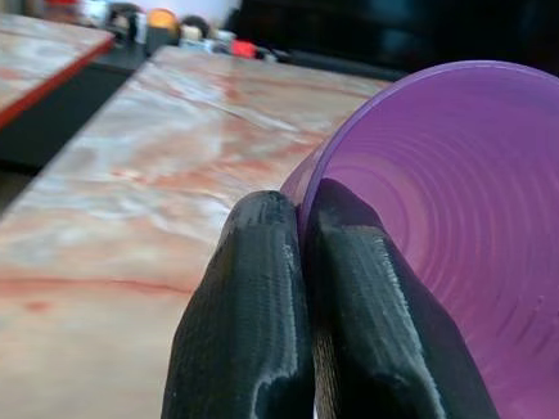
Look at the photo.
the spot at pixel 126,108 depth (m) ... 0.656
camera-to-spot at pixel 207,106 distance (m) ... 0.719
which nearer the spot at pixel 469,192 or the spot at pixel 113,187 ... spot at pixel 469,192
the spot at pixel 106,330 camera depth (m) ... 0.312
spatial distance the spot at pixel 469,192 to the spot at pixel 211,85 (m) ... 0.716
the spot at pixel 183,199 depth estimate (m) ... 0.466
the spot at pixel 211,85 observed depth (m) ... 0.812
